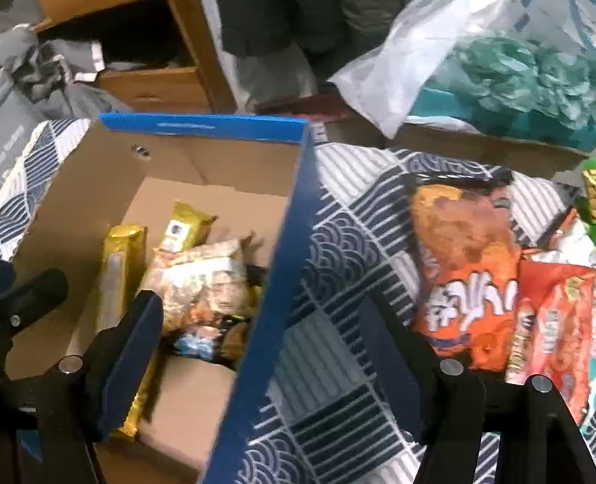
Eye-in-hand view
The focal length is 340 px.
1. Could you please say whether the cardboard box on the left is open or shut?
The box is open at the top.
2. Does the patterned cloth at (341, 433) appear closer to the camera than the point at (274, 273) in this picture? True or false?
false
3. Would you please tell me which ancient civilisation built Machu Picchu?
Machu Picchu was built by the Inca.
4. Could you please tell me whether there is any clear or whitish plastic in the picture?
Yes, near the top right.
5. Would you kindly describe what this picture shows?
Two dark grippers reach over a patterned cloth, with a blue-edged cardboard box holding some packets on the left and brightly coloured snack bags on the right.
